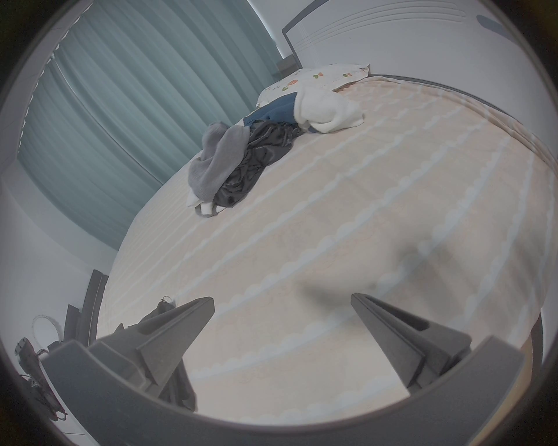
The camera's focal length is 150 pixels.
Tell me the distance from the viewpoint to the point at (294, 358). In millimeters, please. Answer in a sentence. The camera is 121 millimeters from the point at (294, 358).
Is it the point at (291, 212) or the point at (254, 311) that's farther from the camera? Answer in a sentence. I think the point at (291, 212).
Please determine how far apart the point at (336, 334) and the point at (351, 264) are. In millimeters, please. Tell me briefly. Just about 72 millimeters.
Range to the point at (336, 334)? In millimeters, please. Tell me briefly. About 119 millimeters.
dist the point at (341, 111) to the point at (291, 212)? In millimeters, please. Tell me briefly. Roughly 245 millimeters.
